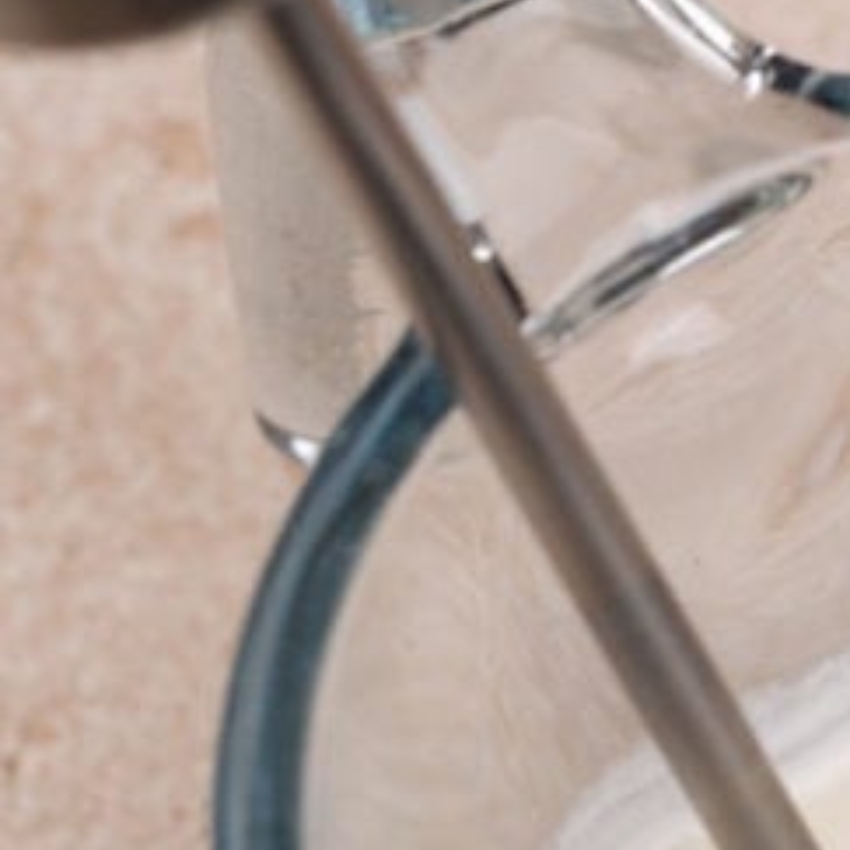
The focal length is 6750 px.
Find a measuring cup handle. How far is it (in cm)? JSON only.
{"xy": [498, 124], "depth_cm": 42.5}
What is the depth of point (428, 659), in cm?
43.8
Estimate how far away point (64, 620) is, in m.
0.53
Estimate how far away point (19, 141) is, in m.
0.55
